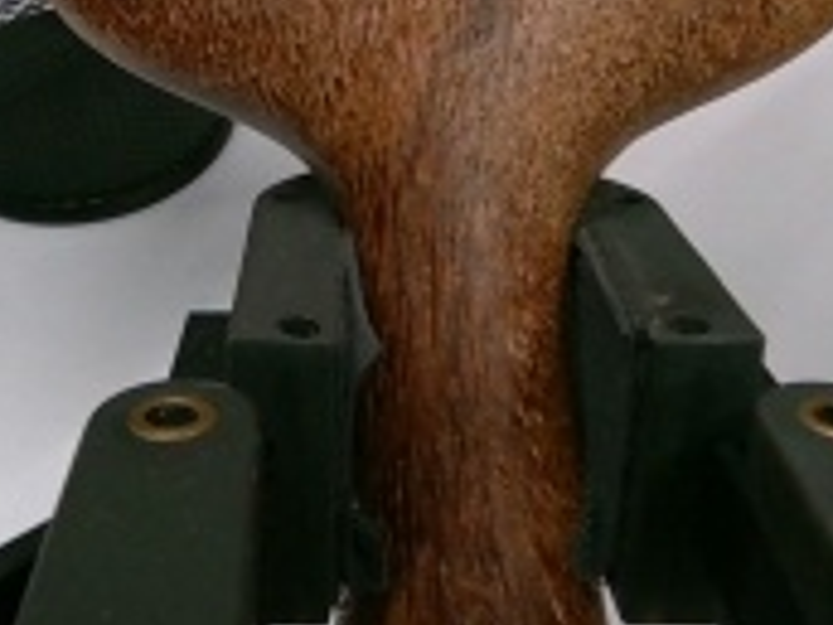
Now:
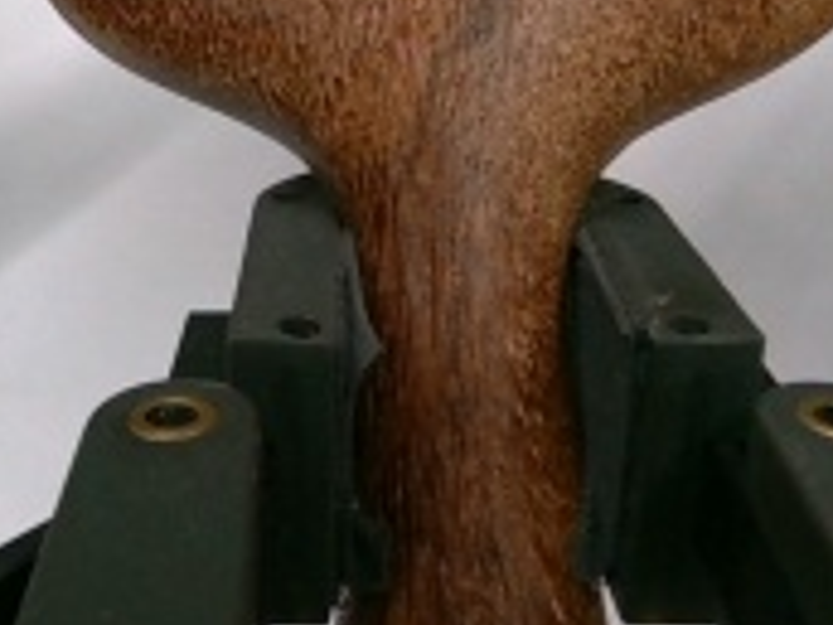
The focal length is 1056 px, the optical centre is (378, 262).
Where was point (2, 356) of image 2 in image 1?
hidden
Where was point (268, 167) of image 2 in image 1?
hidden
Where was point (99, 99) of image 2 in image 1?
hidden
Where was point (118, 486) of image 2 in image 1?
on the gripper
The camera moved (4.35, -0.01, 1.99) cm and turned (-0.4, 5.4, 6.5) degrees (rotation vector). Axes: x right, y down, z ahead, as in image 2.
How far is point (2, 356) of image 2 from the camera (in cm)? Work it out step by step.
In image 1: hidden, so can't triangulate
Depth ≈ 21.7 cm
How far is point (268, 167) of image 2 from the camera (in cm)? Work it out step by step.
In image 1: hidden, so can't triangulate
Depth ≈ 25.5 cm
